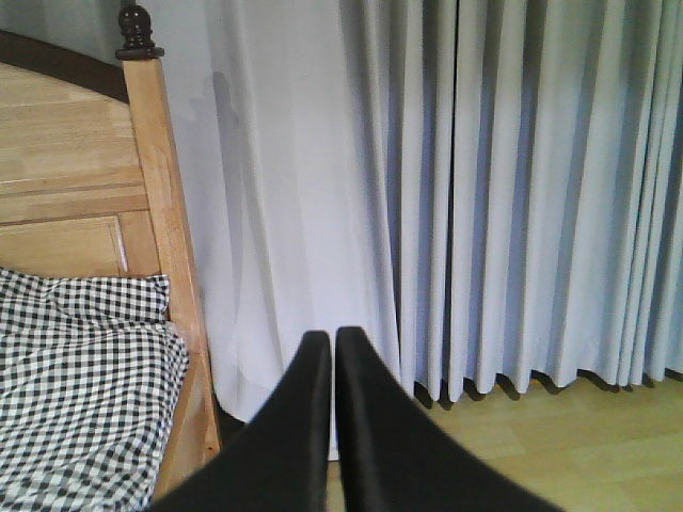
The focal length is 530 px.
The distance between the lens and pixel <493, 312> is 148.1 centimeters.
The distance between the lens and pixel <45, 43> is 98.2 centimeters.
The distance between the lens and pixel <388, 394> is 8.9 centimeters.
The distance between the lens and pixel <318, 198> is 122.4 centimeters.
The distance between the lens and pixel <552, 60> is 127.9 centimeters.
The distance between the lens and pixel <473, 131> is 130.9 centimeters.
